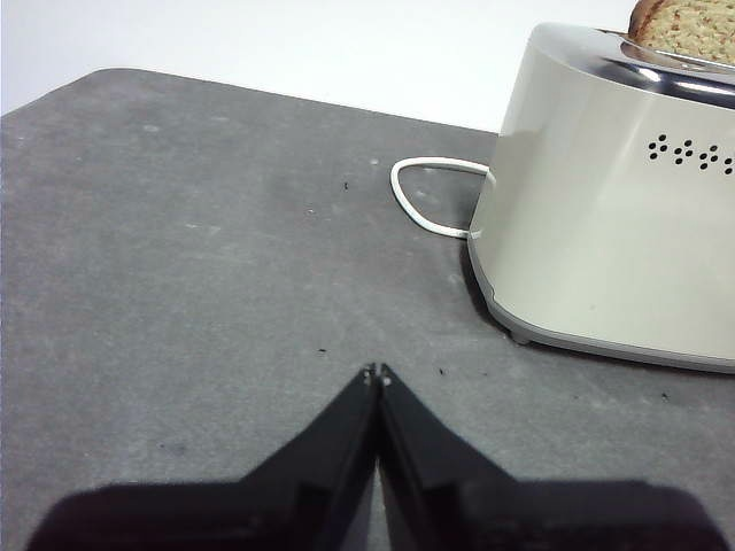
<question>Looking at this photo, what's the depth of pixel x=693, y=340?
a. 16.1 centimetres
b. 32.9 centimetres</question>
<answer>b.</answer>
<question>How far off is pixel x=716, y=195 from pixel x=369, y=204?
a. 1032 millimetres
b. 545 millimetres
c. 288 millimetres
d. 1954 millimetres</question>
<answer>c.</answer>
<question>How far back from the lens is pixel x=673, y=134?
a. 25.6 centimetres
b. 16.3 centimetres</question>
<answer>a.</answer>
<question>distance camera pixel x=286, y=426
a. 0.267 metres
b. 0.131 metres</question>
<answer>a.</answer>
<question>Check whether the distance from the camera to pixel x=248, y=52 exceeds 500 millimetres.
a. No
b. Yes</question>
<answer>b.</answer>
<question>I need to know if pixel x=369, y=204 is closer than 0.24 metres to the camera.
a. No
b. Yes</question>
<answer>a.</answer>
